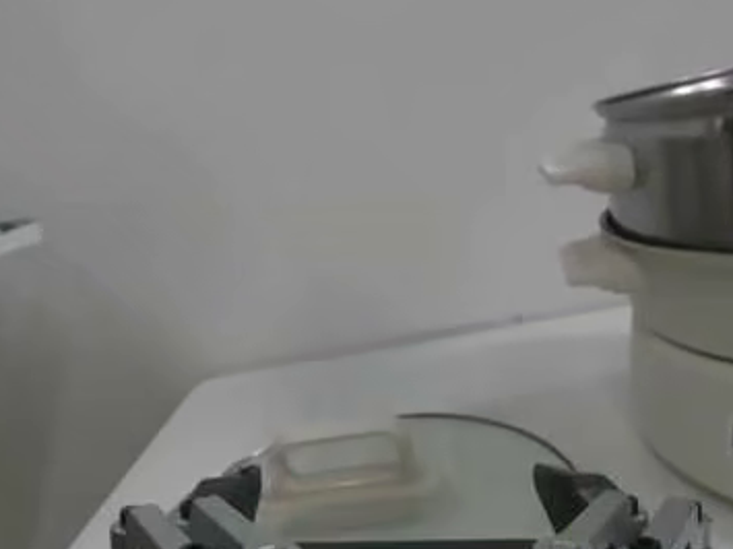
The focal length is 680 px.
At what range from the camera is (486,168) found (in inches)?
27.42

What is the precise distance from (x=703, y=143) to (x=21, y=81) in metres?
0.66

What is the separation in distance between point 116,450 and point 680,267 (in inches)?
26.77

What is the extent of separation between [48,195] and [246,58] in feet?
0.86

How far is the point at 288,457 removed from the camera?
41.9cm

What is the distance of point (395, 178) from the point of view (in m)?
0.70

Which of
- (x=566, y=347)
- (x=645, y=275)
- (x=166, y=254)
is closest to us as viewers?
(x=645, y=275)

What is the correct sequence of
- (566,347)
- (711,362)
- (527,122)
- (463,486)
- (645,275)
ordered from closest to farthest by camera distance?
(711,362) < (645,275) < (463,486) < (566,347) < (527,122)

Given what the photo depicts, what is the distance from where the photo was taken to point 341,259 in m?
0.73

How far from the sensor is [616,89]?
671 millimetres

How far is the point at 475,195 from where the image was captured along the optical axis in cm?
70.3

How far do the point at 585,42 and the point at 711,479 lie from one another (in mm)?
449

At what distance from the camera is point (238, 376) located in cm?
74.3

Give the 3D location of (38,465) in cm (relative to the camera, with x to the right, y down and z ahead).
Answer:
(-40.1, 23.2, 80.8)

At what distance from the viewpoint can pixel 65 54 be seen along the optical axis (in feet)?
2.29

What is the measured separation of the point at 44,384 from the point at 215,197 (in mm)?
309

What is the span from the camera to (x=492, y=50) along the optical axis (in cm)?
67.0

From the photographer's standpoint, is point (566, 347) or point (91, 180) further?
point (91, 180)

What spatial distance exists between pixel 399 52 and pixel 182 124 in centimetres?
23.2

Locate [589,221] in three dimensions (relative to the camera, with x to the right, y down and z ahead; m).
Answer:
(0.229, -0.053, 0.702)

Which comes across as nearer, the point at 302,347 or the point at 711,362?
the point at 711,362

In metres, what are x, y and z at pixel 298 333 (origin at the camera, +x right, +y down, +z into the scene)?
(-0.076, 0.066, 0.750)

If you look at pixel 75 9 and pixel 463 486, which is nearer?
pixel 463 486
